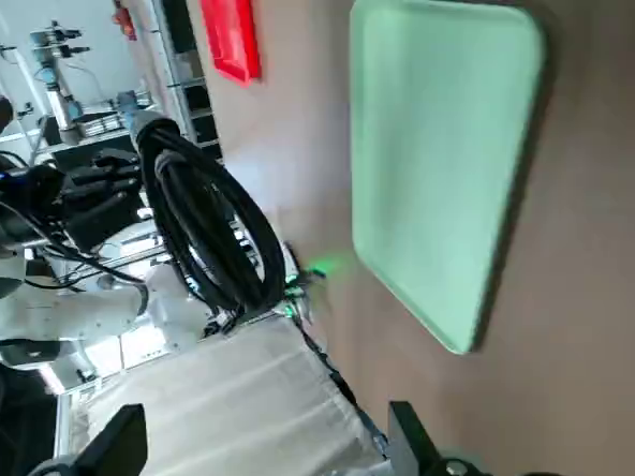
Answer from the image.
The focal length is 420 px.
[request] Shift needed to aim at the green tray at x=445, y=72, excluding any forward motion?
[reply] right 0.153 metres, then up 0.204 metres
[request] Along the approach direction, how far must the gripper still advance to reach the green tray?
[reply] 0.263 metres
